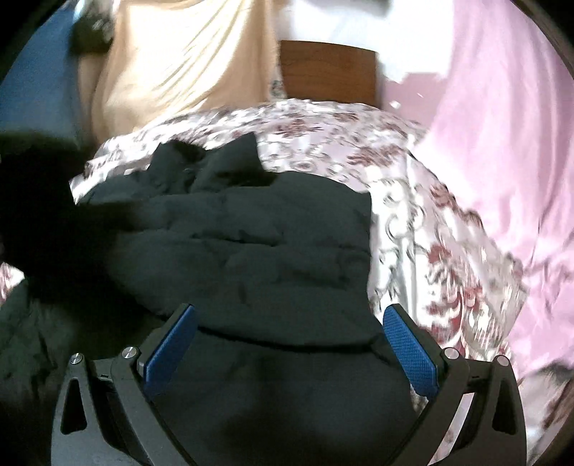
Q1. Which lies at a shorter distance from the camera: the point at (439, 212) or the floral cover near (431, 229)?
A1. floral cover near (431, 229)

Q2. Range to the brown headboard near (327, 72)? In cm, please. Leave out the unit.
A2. 116.5

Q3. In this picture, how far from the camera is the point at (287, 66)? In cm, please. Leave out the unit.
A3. 114.1

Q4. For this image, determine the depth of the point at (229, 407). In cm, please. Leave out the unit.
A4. 11.4

